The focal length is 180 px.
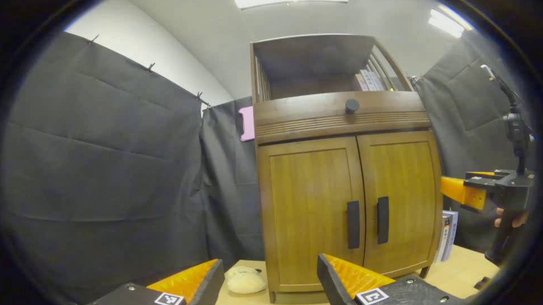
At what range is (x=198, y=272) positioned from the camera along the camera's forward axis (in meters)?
0.096

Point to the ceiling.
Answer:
(219, 24)

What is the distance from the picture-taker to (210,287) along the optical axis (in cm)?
8.4

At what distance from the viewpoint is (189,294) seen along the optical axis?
0.215ft

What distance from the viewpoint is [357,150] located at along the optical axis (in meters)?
0.409

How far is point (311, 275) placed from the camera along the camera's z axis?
0.358 meters

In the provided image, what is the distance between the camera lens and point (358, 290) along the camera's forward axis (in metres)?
0.068

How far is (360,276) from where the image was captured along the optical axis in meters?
0.082
